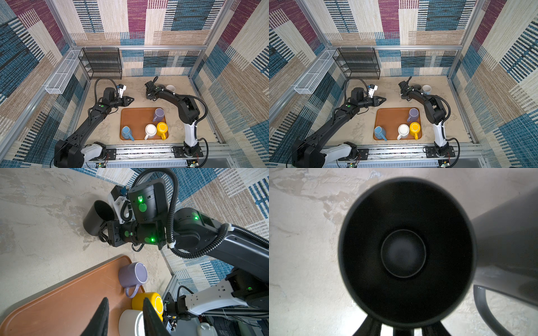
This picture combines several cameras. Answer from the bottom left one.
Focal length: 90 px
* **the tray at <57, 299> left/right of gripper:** Left.
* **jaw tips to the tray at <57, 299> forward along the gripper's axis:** 0.097 m.
